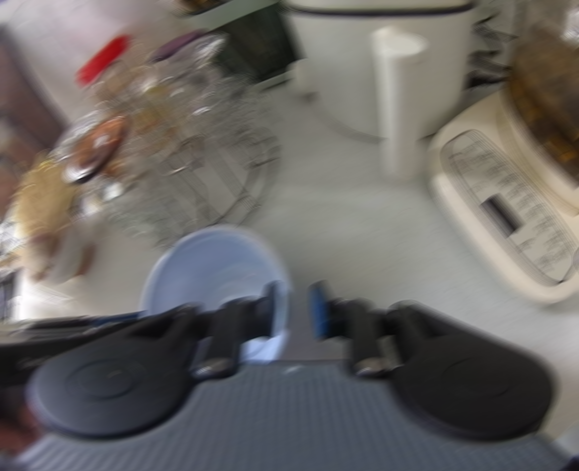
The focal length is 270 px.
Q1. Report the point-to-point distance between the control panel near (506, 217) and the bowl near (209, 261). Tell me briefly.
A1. Around 0.211 m.

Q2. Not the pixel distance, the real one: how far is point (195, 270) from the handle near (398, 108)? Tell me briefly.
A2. Looks like 0.170 m.

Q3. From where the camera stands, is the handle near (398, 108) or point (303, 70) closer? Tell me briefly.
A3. That would be the handle near (398, 108).

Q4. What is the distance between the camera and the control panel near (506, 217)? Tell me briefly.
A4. Estimated at 0.142 m.

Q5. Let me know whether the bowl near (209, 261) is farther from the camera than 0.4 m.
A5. no

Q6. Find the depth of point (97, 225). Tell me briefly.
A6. Depth: 0.320 m.

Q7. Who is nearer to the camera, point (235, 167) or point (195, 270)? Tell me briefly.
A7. Looks like point (195, 270).

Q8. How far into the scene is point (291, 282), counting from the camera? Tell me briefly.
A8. I'd estimate 0.206 m.

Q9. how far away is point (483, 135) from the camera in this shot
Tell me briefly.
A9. The depth is 0.173 m.

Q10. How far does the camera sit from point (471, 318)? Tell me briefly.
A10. Close to 0.153 m.

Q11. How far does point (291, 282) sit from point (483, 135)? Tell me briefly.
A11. I get 0.202 m.

